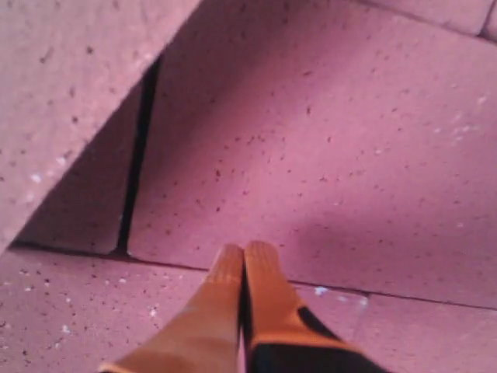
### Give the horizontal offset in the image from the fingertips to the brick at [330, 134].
0.033 m to the right

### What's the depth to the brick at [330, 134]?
roughly 0.149 m

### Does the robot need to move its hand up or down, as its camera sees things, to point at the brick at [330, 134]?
up

